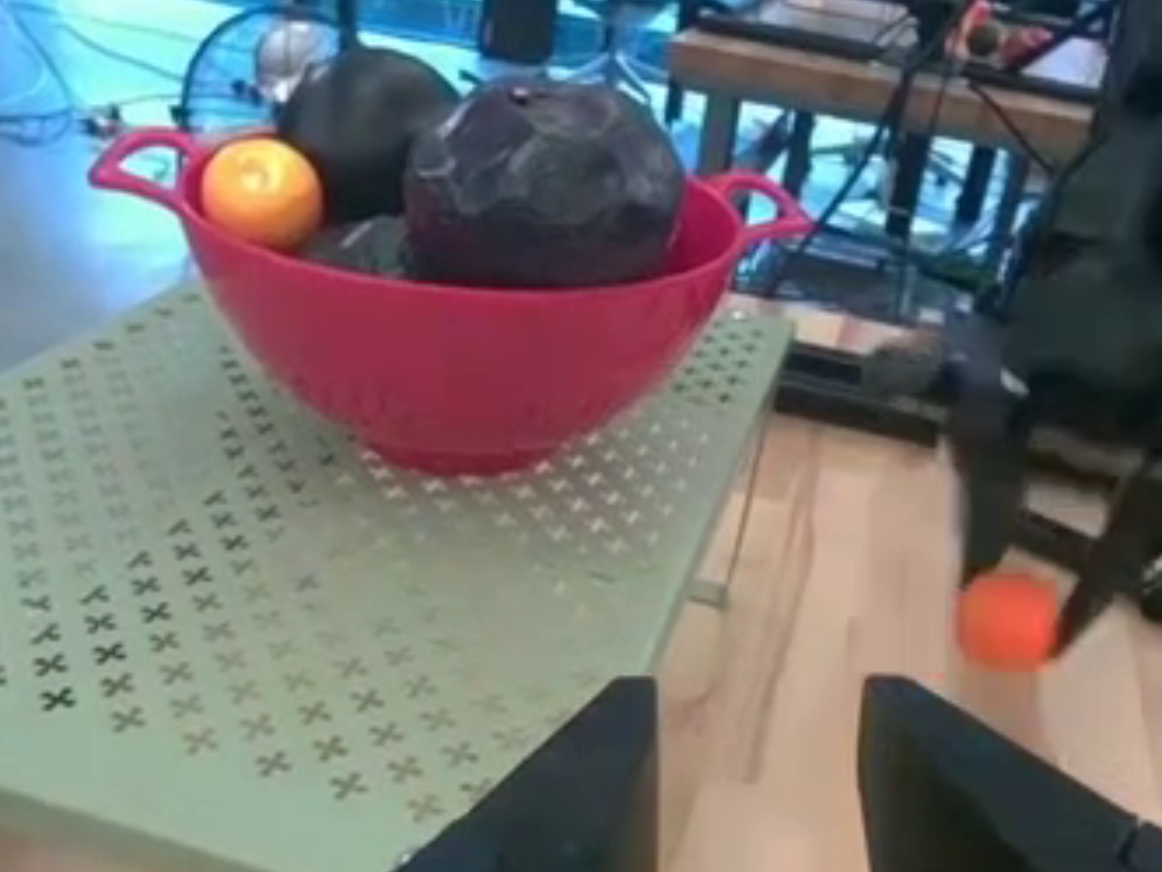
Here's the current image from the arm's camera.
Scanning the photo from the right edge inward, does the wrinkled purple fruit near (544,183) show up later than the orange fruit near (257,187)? no
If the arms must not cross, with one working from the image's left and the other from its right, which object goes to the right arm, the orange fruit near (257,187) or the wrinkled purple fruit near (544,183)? the wrinkled purple fruit
